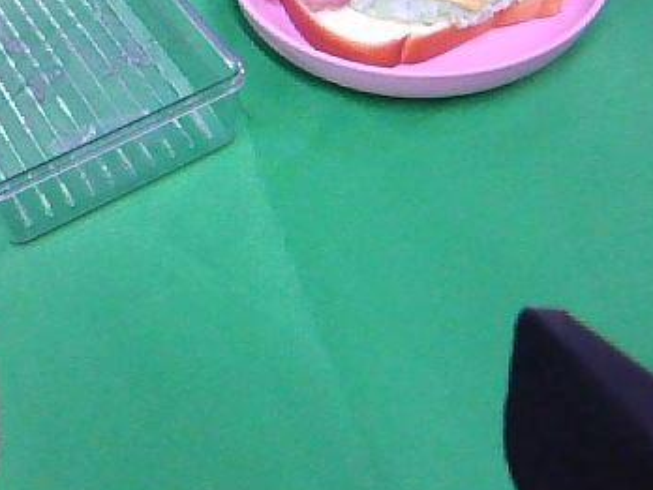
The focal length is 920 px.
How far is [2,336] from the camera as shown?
0.40 meters

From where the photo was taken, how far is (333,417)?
382 mm

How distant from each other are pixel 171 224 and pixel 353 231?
0.09 m

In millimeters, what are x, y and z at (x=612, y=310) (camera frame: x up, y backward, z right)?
(-27, -414, 121)

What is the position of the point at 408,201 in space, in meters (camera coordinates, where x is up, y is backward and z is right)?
(0.021, -0.442, 0.038)

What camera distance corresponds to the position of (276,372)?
0.39 meters

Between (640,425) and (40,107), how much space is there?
1.394 ft

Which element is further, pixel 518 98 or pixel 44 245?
pixel 518 98

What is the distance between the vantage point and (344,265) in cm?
42.1

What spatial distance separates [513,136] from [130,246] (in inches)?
7.69

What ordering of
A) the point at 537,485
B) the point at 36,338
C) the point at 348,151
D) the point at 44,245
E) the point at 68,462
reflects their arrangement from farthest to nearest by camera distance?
the point at 348,151
the point at 44,245
the point at 36,338
the point at 68,462
the point at 537,485

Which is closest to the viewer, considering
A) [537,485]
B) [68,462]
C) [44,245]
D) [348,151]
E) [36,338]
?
[537,485]

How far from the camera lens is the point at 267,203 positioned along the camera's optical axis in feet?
1.44

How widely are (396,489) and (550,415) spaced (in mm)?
266

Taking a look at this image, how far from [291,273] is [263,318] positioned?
0.084ft

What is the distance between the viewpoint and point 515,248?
0.43m

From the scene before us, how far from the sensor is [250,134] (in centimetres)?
46.3

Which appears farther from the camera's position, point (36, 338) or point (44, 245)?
point (44, 245)

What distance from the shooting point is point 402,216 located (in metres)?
0.44

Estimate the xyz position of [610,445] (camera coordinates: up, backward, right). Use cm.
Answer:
(-2.0, -9.8, 2.8)

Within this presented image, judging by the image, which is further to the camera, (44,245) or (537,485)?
(44,245)

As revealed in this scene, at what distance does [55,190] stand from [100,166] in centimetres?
2.3

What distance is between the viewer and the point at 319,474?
370 mm
